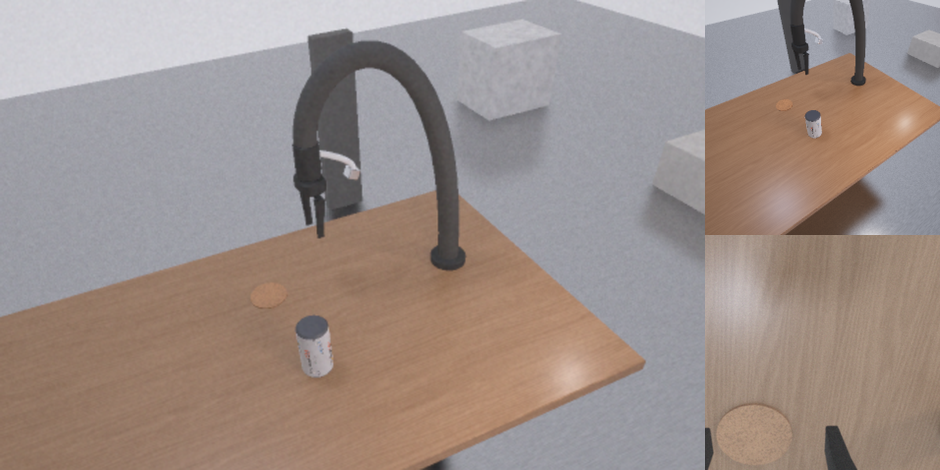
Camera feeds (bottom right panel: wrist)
Tell me how far into the scene the point at (922, 442) sits, measured from the camera. No need to be exact. Say it as you would aloud.
Answer: thirty-seven centimetres
Measure the coaster at (754, 434) to the point at (929, 314), straight line. No need to be exact. Say it as you would aloud.
Answer: twenty-three centimetres
Between the point at (922, 442) and the point at (740, 239), what's the distance? No need to be exact. Say it as you would aloud.
Answer: thirty-two centimetres
